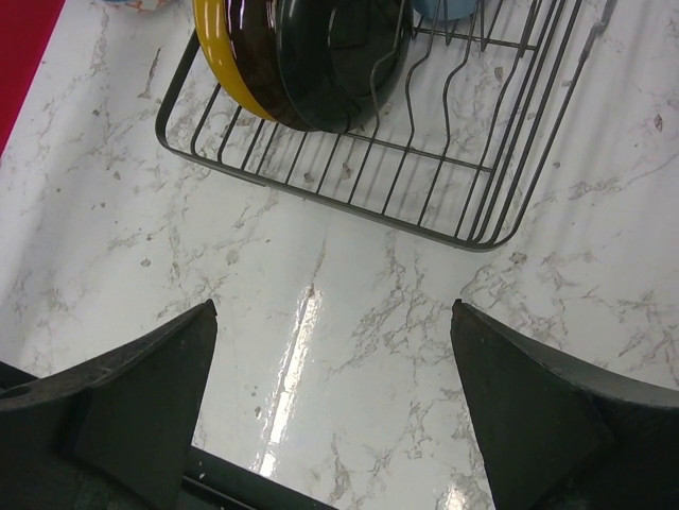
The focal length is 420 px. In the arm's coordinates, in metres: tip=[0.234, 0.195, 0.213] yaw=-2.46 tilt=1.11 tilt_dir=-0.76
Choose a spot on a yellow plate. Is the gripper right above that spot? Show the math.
Yellow plate: at (218, 53)
Where the gripper would land: (395, 335)
Error right in the image ≈ -0.103 m
Error up in the image ≈ 0.192 m
Image right, in the arm's axes = (cos(yaw), sin(yaw)) = (cos(-2.46), sin(-2.46)) = (-0.777, -0.630)
Image up, in the arm's axes = (-sin(yaw), cos(yaw)) = (0.630, -0.777)
Move = error right · image right + error up · image up = -0.103 · (-0.777, -0.630) + 0.192 · (0.630, -0.777) = (0.201, -0.084) m
New position = tip + move = (0.234, 0.195) + (0.201, -0.084) = (0.435, 0.111) m
Distance to move = √(0.201² + (-0.084)²) = 0.218 m
Lined up (within 0.02 m)? 0.218 ≥ 0.02, so no
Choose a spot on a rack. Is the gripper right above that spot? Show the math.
Rack: at (447, 165)
Where the gripper would land: (395, 335)
Error right in the image ≈ 0.050 m
Error up in the image ≈ 0.141 m
Image right, in the arm's axes = (cos(yaw), sin(yaw)) = (cos(-2.46), sin(-2.46)) = (-0.777, -0.630)
Image up, in the arm's axes = (-sin(yaw), cos(yaw)) = (0.630, -0.777)
Move = error right · image right + error up · image up = 0.050 · (-0.777, -0.630) + 0.141 · (0.630, -0.777) = (0.050, -0.141) m
New position = tip + move = (0.234, 0.195) + (0.050, -0.141) = (0.284, 0.054) m
Distance to move = √(0.050² + (-0.141)²) = 0.150 m
Lined up (within 0.02 m)? 0.150 ≥ 0.02, so no
